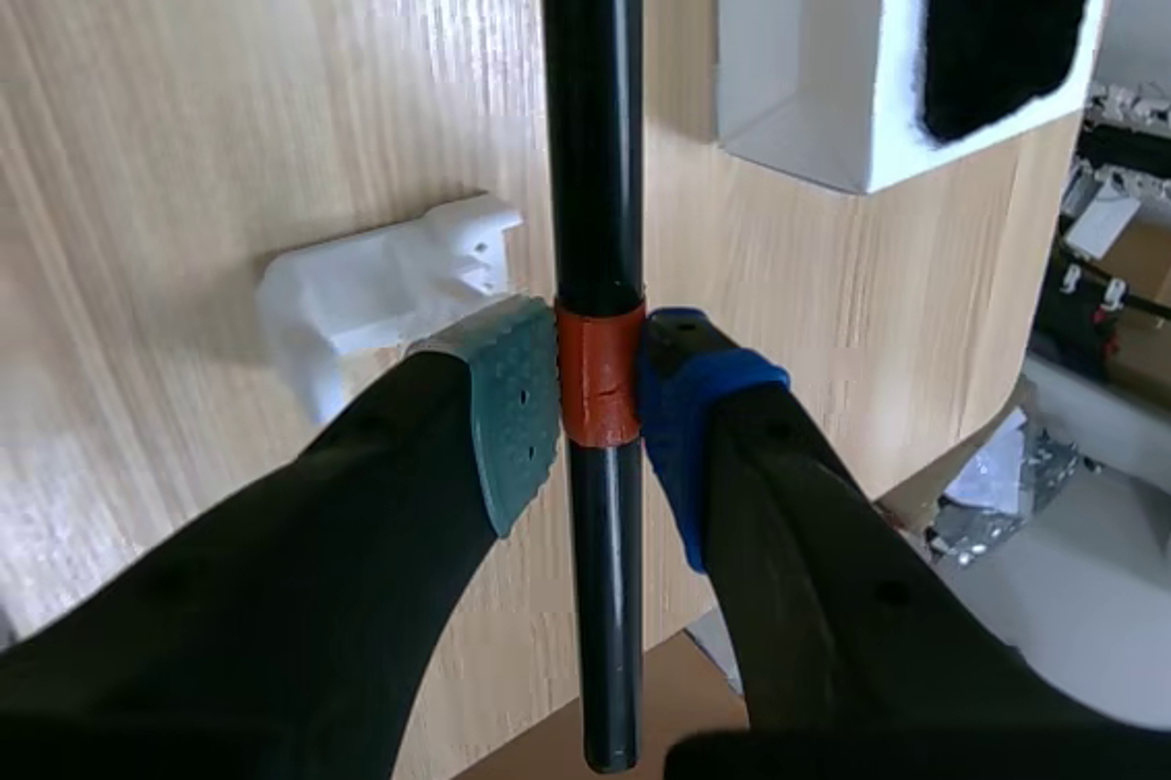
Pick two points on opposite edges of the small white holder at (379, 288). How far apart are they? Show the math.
Real span ≈ 8.3 cm
Opposite edges: (274, 360), (498, 200)
Apparent span = √((498 - 274)² + (360 - 200)²) = 275 px
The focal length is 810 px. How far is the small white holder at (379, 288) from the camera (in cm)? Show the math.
Depth = focal length × real span / apparent span = 810 × 8.3 / 275 = 24.4 cm
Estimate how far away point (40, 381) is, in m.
0.211
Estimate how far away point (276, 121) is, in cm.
22.7
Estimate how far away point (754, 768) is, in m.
0.042
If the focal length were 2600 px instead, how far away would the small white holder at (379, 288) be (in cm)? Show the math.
Depth = focal length × real span / apparent span = 2600 × 8.3 / 275 = 78.5 cm
